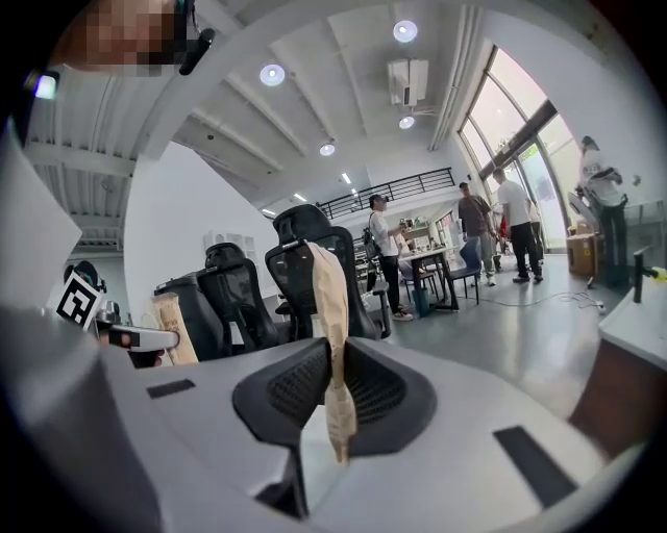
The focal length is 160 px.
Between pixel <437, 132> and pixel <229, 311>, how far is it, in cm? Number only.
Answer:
671.8
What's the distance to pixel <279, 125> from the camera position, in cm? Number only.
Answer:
398.0
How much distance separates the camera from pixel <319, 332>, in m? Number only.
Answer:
0.731
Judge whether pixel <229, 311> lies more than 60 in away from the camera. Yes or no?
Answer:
No.
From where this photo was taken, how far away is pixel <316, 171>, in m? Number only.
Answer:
5.724
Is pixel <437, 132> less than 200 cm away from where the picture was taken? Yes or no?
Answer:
No.
